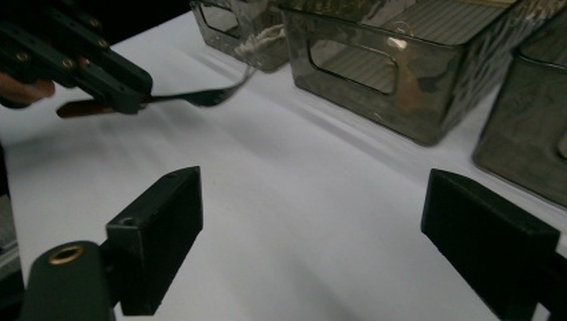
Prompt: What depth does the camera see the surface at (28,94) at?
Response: Around 19.8 cm.

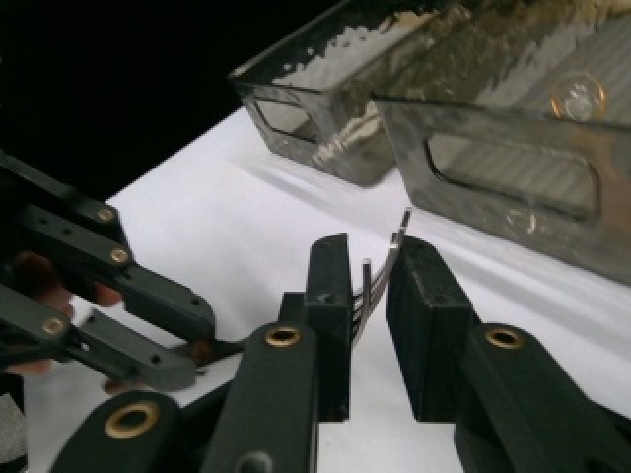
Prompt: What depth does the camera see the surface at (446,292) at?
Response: Around 7.6 cm.

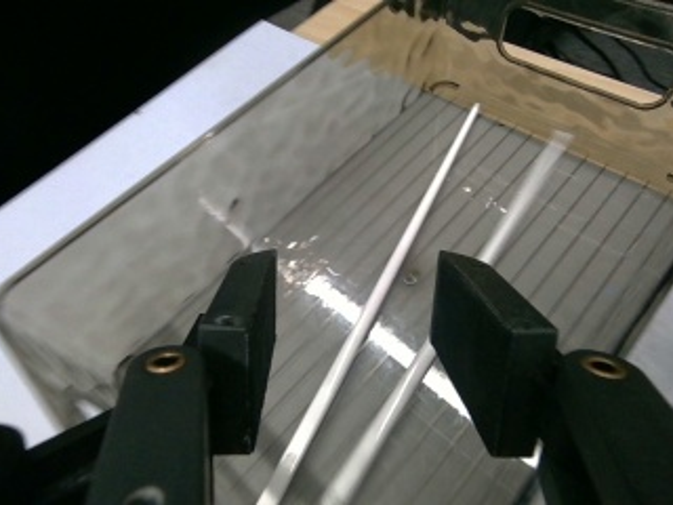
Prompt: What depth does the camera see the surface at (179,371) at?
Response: Around 6.5 cm.

